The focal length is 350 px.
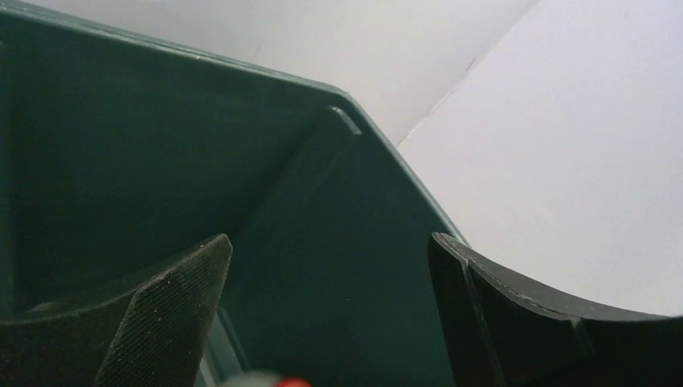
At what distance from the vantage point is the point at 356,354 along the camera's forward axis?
0.327 metres

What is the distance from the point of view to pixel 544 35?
65.2cm

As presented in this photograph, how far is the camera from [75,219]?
0.867ft

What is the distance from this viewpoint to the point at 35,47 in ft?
0.554

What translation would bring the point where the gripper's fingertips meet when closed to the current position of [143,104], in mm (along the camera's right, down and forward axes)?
(-122, -79, 73)

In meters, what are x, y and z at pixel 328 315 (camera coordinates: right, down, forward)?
(-0.016, 0.117, 0.349)

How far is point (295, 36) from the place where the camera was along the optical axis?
1.174 ft

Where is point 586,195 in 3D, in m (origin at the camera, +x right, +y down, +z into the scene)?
(0.456, -0.005, 0.651)

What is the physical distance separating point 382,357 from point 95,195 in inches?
10.54

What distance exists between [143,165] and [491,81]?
682 mm

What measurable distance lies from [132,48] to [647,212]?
774mm

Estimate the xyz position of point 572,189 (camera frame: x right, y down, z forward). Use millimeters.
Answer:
(436, -16, 663)

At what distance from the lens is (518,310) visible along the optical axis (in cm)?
7.6

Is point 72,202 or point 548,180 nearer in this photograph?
point 72,202

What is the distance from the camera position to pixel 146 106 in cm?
22.4

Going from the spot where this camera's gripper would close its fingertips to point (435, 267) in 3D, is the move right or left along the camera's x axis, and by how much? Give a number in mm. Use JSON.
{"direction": "right", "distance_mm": 44}

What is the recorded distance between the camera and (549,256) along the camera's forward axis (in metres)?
0.700

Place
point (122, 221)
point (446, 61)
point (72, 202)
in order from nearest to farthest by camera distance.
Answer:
point (72, 202) → point (122, 221) → point (446, 61)

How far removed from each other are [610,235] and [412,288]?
551 mm

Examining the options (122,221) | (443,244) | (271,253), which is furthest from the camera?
(271,253)

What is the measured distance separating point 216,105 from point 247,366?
305 millimetres

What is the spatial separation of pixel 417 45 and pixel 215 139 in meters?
0.373

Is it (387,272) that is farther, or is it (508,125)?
(508,125)

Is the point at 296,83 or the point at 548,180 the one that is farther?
the point at 548,180

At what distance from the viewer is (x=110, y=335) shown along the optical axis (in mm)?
72

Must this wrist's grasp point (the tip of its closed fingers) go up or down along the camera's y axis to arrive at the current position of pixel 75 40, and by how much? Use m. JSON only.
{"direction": "up", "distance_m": 0.098}

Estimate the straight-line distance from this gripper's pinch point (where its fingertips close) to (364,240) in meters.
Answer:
0.182
